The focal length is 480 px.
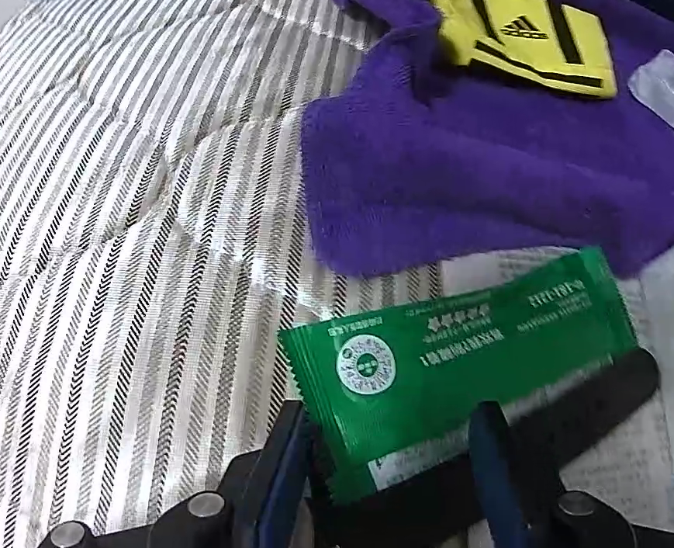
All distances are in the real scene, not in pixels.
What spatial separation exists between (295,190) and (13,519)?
0.15m

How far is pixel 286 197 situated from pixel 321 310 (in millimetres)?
46

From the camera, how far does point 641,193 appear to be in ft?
0.46

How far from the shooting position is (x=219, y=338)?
0.469 ft

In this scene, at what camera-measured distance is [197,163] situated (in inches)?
7.02

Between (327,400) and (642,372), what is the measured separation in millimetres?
112

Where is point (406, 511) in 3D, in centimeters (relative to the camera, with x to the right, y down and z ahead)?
(1.6, 6.0, 11.0)

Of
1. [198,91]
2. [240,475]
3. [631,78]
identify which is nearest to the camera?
[240,475]

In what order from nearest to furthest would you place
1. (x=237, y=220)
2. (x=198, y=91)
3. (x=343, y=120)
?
1. (x=343, y=120)
2. (x=237, y=220)
3. (x=198, y=91)

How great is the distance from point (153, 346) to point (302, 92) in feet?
0.42

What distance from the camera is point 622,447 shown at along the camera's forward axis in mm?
132

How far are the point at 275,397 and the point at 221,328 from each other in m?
0.03

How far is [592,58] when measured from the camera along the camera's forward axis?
209 millimetres

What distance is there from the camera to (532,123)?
0.655 ft

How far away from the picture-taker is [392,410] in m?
0.12

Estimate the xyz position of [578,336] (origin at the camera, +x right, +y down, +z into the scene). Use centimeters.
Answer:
(7.7, 2.0, 13.9)

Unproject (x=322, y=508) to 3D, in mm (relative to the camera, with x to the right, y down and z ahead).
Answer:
(-5, 58, 109)

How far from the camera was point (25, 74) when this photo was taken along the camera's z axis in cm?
20.2

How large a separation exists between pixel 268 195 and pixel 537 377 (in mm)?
111

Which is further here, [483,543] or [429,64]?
[429,64]

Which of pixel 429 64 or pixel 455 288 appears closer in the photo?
pixel 455 288

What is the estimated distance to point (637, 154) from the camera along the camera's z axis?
0.20 meters

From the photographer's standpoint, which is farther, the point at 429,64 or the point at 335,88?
the point at 335,88
